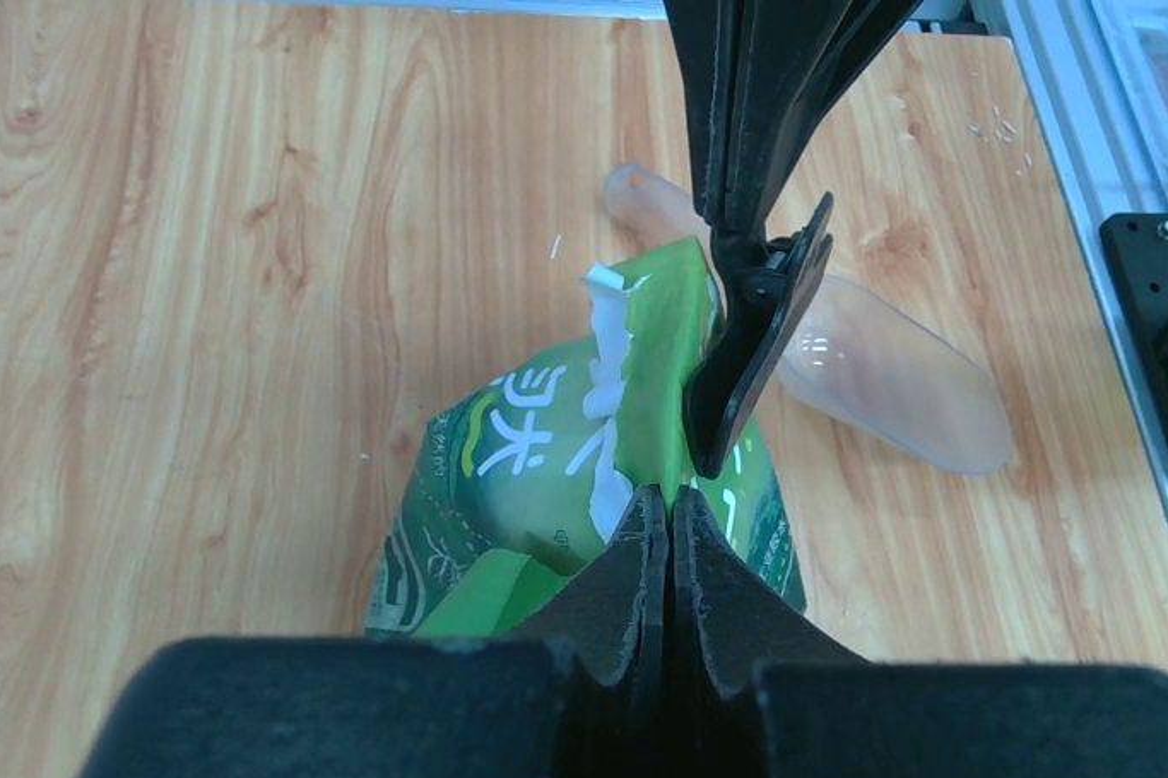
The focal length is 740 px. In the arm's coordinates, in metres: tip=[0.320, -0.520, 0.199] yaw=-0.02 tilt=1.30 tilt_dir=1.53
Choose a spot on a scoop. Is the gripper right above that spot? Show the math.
Scoop: pixel (873, 368)
Spot straight below the gripper: (634, 625)
Gap right in the picture ~ 0.114 m
Gap up in the picture ~ 0.126 m
Picture right, in the arm's axes = (cos(yaw), sin(yaw)) = (cos(-0.02), sin(-0.02)) = (1.000, -0.020)
Picture up, in the arm's axes = (-sin(yaw), cos(yaw)) = (0.020, 1.000)
Move = gap right * picture right + gap up * picture up = 0.114 * (1.000, -0.020) + 0.126 * (0.020, 1.000) = (0.117, 0.124) m
Goal = tip + move = (0.320, -0.520) + (0.117, 0.124) = (0.437, -0.396) m
Distance to move = sqrt(0.117**2 + 0.124**2) = 0.170 m
Lined up (within 0.02 m)? 0.170 >= 0.02, so no
